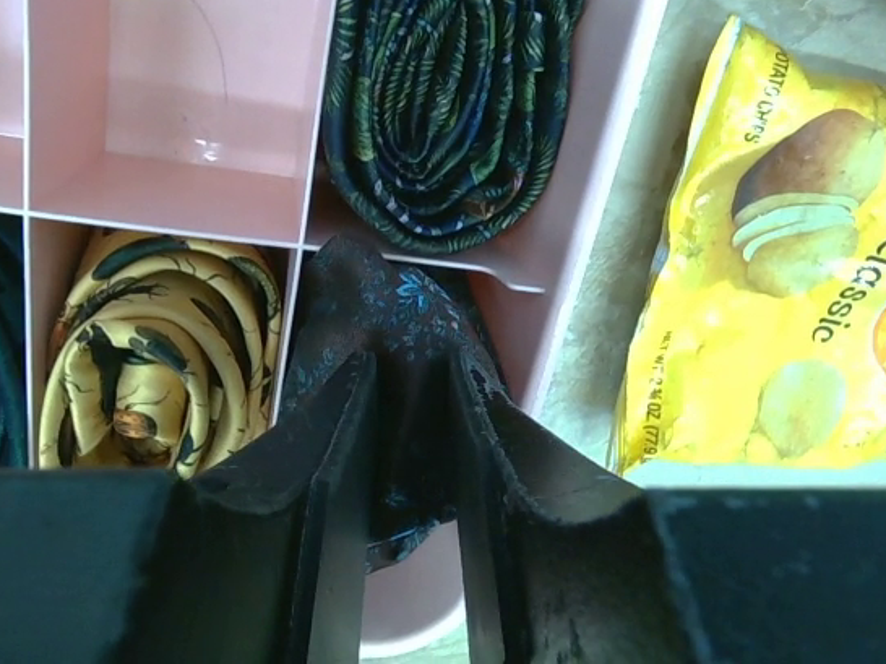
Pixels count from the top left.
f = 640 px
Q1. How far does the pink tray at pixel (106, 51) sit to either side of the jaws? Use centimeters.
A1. Left 9 centimeters

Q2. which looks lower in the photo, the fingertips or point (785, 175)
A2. The fingertips

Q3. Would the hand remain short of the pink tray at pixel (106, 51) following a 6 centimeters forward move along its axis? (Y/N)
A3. Y

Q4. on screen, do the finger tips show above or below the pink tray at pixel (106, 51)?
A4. Below

